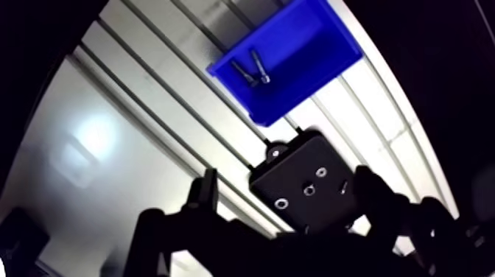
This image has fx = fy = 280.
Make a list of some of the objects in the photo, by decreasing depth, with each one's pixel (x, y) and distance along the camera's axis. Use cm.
metal bolt: [281, 203], 48.3 cm
metal bolt: [309, 191], 46.4 cm
metal bolt: [264, 78], 38.2 cm
blue plastic bin: [302, 48], 37.0 cm

